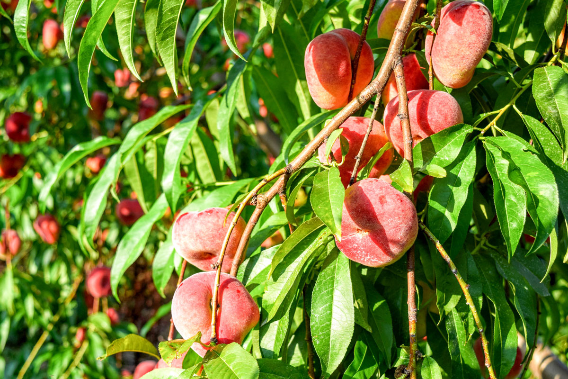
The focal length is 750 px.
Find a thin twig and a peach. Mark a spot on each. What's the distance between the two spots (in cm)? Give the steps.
Thin twig: at (226, 243), depth ≈ 55.5 cm
Peach: at (201, 311), depth ≈ 56.8 cm
Difference in the image plane ≈ 5.6 cm
Depth difference = 56.8 - 55.5 = 1.3 cm
Straight-line distance = √(difference in the image plane² + depth difference²) = √(5.6² + 1.3²) = 5.7 cm
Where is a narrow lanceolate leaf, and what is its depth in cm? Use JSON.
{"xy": [531, 184], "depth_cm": 52.1}
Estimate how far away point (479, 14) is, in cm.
57.9
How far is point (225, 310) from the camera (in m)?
0.56
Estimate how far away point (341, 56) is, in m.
0.62
